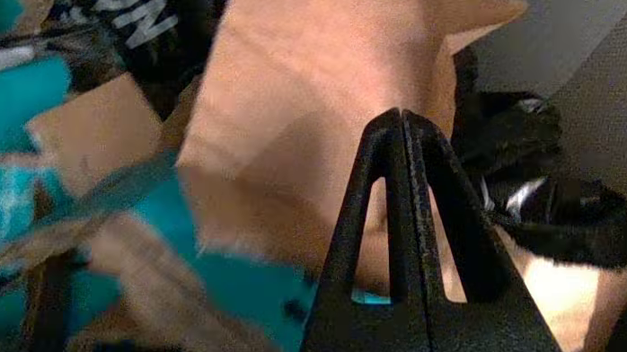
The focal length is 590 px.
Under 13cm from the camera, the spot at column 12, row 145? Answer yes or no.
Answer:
no
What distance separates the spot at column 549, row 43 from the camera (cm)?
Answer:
approx. 22.0cm
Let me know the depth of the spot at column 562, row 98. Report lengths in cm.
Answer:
approx. 22.0cm
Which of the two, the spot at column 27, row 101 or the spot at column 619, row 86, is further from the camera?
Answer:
the spot at column 27, row 101
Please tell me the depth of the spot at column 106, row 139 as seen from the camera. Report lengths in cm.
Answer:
approx. 23.9cm
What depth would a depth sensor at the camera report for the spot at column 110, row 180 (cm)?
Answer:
approx. 23.8cm
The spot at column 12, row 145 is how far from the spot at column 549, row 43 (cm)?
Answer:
approx. 23.1cm
